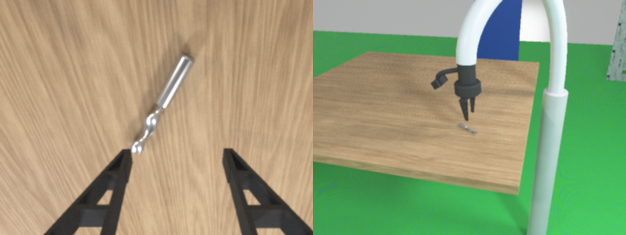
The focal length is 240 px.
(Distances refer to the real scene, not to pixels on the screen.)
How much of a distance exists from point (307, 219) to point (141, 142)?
18.5 cm

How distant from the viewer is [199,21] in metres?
0.125

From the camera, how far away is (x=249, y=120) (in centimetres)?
16.0

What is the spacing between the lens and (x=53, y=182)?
19.5 centimetres

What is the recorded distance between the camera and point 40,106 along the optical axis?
156mm

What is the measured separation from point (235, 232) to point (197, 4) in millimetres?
213

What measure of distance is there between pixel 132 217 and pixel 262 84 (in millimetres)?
161

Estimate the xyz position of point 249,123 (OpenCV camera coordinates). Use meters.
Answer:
(0.064, 0.004, 0.162)

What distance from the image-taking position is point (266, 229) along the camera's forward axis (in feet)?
0.756

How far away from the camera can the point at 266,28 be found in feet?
0.416

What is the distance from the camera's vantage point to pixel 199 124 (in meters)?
0.163

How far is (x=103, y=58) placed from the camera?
13.8 cm

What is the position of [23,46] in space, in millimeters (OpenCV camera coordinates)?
(-75, -40, 135)

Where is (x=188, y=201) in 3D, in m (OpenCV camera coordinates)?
(0.028, 0.074, 0.208)

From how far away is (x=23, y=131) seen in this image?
16.7 centimetres
